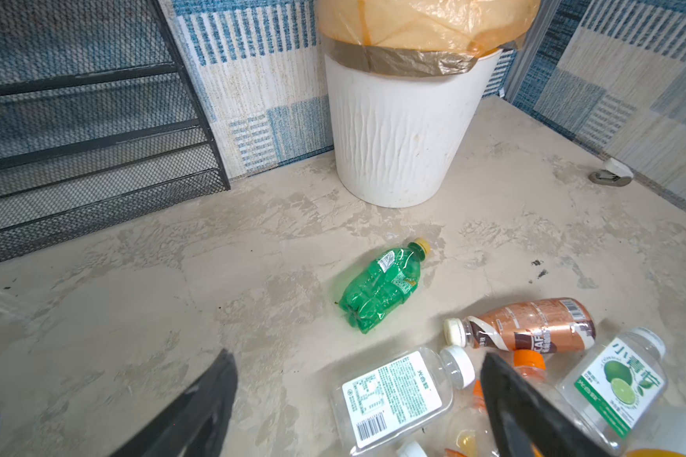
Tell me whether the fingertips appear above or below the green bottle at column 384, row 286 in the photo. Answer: In the photo, the fingertips are below the green bottle at column 384, row 286.
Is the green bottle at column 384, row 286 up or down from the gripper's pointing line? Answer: It's down.
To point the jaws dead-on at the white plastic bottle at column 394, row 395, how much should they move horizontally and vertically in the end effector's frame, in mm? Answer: Move 40 mm right and 192 mm down.
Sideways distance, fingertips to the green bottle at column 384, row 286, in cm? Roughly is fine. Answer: About 4 cm right.
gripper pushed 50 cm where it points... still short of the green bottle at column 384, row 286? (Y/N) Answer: N
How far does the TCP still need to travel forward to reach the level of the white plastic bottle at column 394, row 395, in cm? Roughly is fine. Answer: 10 cm.
